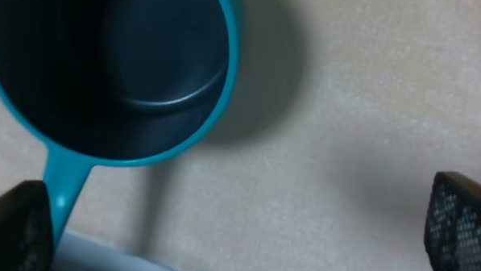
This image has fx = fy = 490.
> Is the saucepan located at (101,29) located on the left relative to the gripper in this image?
yes
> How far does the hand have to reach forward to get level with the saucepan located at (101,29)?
That'd be 163 mm.
